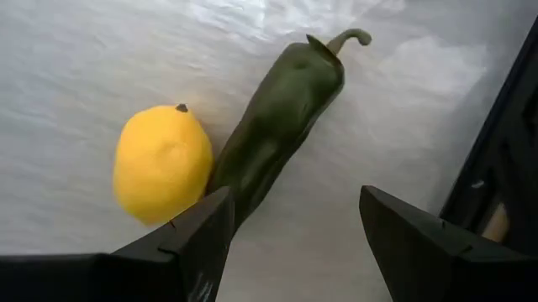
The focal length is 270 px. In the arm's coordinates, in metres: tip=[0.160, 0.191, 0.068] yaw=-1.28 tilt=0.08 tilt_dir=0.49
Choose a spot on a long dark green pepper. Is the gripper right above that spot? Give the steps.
Long dark green pepper: pixel (277, 126)
Where the gripper would land: (293, 163)
Error right in the image ≈ -0.009 m
Error up in the image ≈ 0.023 m
Image right, in the arm's axes = (cos(yaw), sin(yaw)) = (cos(-1.28), sin(-1.28)) = (0.287, -0.958)
Image up, in the arm's axes = (-sin(yaw), cos(yaw)) = (0.958, 0.287)
Move = error right * image right + error up * image up = -0.009 * (0.287, -0.958) + 0.023 * (0.958, 0.287) = (0.019, 0.015) m
Goal = tip + move = (0.160, 0.191) + (0.019, 0.015) = (0.179, 0.206) m
Length of the move = sqrt(0.019^2 + 0.015^2) = 0.024 m
Lined up (within 0.02 m)? 0.024 >= 0.02, so no
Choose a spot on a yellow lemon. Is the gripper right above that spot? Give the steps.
Yellow lemon: pixel (162, 164)
Where the gripper would land: (293, 163)
Error right in the image ≈ -0.064 m
Error up in the image ≈ 0.007 m
Image right, in the arm's axes = (cos(yaw), sin(yaw)) = (cos(-1.28), sin(-1.28)) = (0.287, -0.958)
Image up, in the arm's axes = (-sin(yaw), cos(yaw)) = (0.958, 0.287)
Move = error right * image right + error up * image up = -0.064 * (0.287, -0.958) + 0.007 * (0.958, 0.287) = (-0.012, 0.063) m
Goal = tip + move = (0.160, 0.191) + (-0.012, 0.063) = (0.148, 0.254) m
Length of the move = sqrt((-0.012)^2 + 0.063^2) = 0.064 m
Lined up (within 0.02 m)? 0.064 >= 0.02, so no
